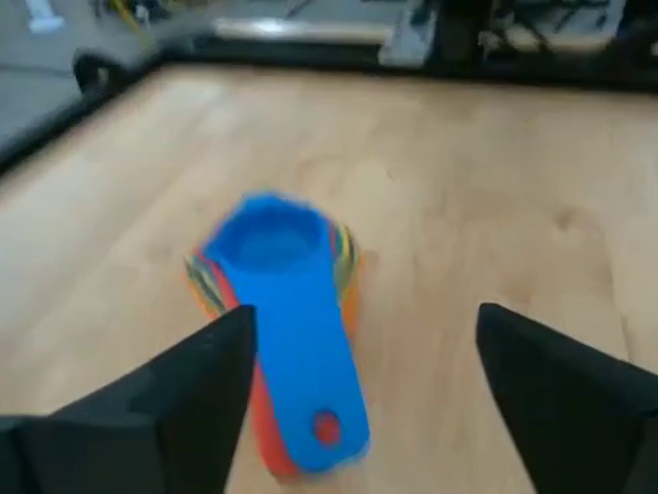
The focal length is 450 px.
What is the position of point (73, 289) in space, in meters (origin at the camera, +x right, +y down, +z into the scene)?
(-0.167, 0.028, 0.287)

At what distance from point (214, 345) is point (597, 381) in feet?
0.21

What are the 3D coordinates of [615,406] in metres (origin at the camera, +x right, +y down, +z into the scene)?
(0.040, 0.022, 0.061)

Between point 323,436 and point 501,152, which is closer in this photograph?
point 323,436

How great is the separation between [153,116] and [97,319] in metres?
0.28

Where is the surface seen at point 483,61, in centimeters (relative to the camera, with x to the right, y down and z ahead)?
(16.7, -20.1, 48.5)

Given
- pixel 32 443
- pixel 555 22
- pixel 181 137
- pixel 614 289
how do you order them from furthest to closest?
pixel 555 22 > pixel 181 137 > pixel 614 289 > pixel 32 443

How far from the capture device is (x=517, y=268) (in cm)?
28.7

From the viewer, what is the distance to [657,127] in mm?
417

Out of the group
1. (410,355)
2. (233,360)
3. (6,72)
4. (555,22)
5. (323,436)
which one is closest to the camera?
(233,360)

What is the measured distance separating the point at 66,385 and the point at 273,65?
0.43 meters

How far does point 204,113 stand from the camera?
471 mm

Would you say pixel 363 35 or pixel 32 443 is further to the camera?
pixel 363 35

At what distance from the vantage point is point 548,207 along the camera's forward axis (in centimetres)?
33.2

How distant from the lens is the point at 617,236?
306mm

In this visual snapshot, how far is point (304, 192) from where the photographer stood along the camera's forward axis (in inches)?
14.04

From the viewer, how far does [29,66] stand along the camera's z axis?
2916 mm

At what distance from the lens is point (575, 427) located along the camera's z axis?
0.228 ft

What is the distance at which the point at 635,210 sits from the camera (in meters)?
0.33

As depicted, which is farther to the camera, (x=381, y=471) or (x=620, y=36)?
(x=620, y=36)

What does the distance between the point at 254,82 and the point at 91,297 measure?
34.4 centimetres

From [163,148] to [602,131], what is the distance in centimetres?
40.9

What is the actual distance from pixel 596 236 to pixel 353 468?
0.23m
